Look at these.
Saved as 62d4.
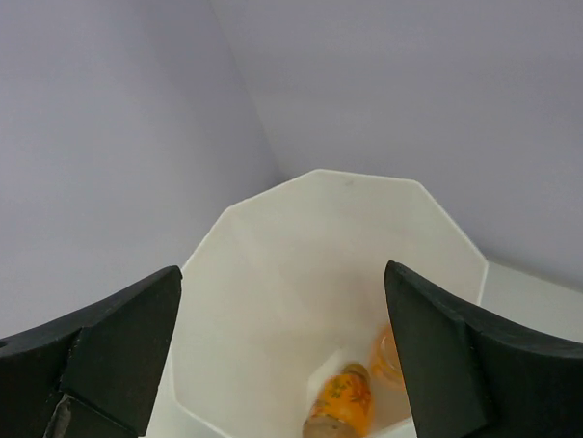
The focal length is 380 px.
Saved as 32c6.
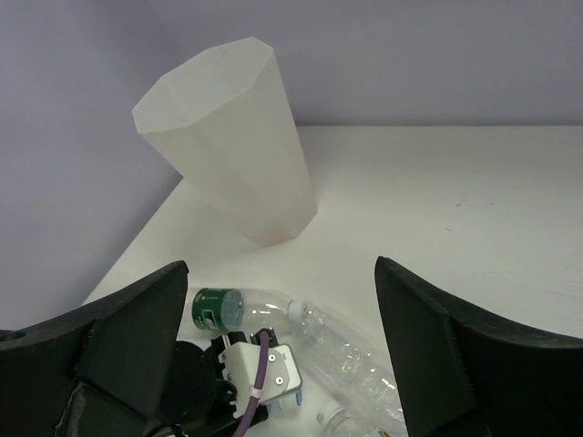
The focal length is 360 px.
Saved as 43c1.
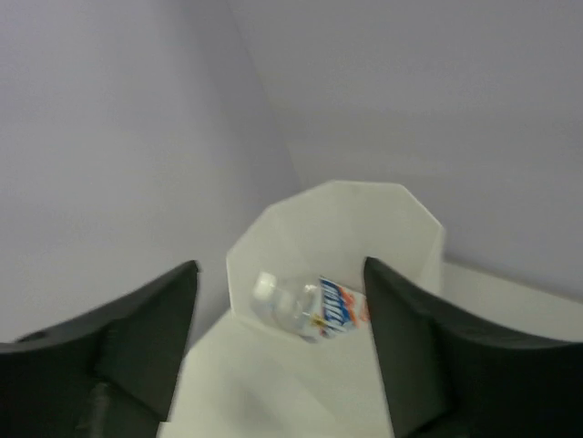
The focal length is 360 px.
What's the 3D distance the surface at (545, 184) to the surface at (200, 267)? About 57.9 cm
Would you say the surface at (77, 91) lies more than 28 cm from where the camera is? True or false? True
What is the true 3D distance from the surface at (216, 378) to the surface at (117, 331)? About 59.5 cm
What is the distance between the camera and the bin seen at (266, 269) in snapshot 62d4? About 35.1 cm
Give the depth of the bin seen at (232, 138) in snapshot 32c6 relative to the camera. About 45.3 cm
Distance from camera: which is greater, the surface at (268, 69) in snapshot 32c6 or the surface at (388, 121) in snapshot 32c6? The surface at (388, 121) in snapshot 32c6
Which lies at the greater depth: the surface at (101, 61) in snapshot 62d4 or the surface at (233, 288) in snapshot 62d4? The surface at (101, 61) in snapshot 62d4
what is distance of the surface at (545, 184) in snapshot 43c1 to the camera About 45.3 cm
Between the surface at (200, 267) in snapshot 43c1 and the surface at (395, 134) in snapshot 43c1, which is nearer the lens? The surface at (395, 134) in snapshot 43c1
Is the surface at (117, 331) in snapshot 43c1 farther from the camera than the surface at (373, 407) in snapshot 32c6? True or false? False
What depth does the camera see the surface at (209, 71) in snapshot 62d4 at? About 56.2 cm
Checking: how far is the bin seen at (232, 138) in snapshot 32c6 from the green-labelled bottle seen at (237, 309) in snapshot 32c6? About 24.3 cm
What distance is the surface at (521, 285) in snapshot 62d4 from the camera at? About 50.4 cm
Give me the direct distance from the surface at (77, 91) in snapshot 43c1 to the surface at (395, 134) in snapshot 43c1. About 46.7 cm
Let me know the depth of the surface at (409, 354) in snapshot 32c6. About 10.7 cm
